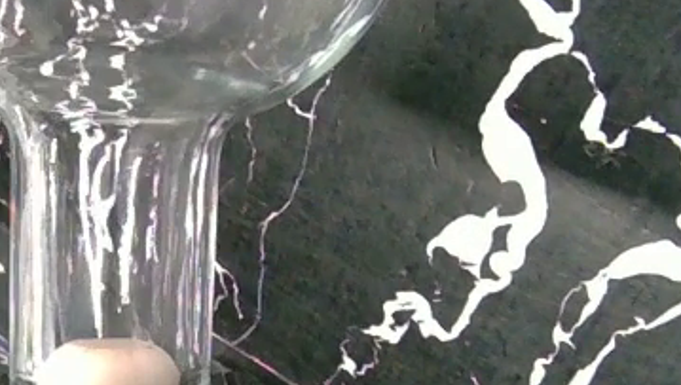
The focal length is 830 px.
Estimate how far from the lens the spot at (577, 16) is. Give it in centimetres.
Approx. 20.1 cm
So how far away from us is the spot at (175, 192) in this picture? Give it in centimetres.
Approx. 11.6 cm
depth from camera for the spot at (427, 338)
Give it in centimetres.
Approx. 24.8 cm
camera to the spot at (412, 190) distance pls
Give it in centimetres.
Approx. 23.3 cm
What is the Euclidean distance between the spot at (577, 16) and the spot at (570, 95)? Give it in centimetres.
Approx. 1.8 cm
By how much does the camera's distance to the spot at (516, 55) exceed its distance to the spot at (137, 374)? Give it in centimetres.
Approx. 9.6 cm
How far apart are the spot at (427, 338) and the spot at (175, 192) in real space, point to point? Give it in centimetres.
Approx. 14.7 cm
Between the spot at (412, 190) and the spot at (516, 55), how far is it? Give it in centimetres.
Approx. 4.4 cm
